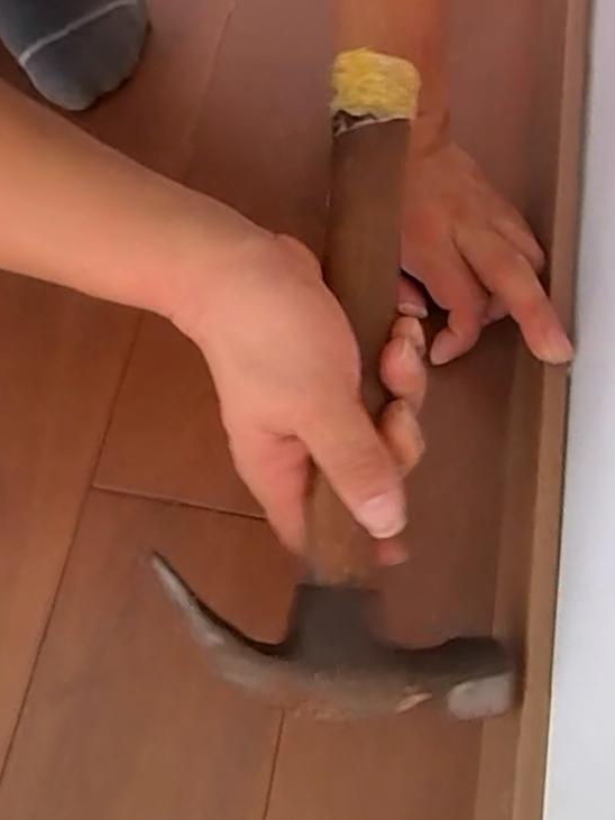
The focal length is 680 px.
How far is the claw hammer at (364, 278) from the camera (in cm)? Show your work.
Edge pixels: (351, 50), (465, 721)
Real size parallel to the image plane ≈ 28.2 cm
Apparent size = √((465 − 351)² + (721 − 50)²) = 681 px
Depth = focal length × real size ÷ apparent size = 680 × 28.2 ÷ 681 = 28.2 cm
